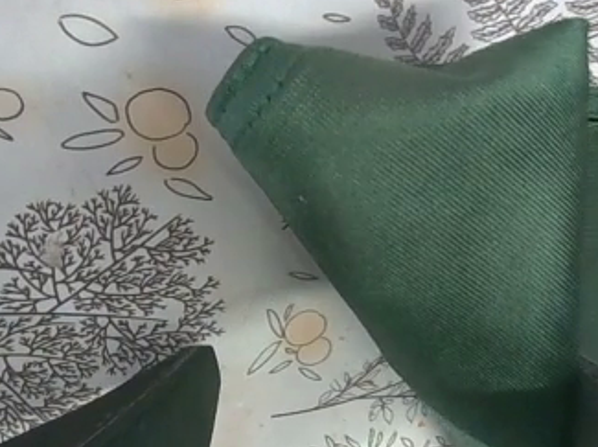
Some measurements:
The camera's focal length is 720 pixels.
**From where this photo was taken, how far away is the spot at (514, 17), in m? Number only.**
0.150

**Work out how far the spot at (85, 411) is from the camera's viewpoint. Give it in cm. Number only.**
10.9

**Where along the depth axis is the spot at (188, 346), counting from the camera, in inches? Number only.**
5.8

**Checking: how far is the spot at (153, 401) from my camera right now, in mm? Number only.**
115

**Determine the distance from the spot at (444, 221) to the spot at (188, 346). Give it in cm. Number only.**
5.8

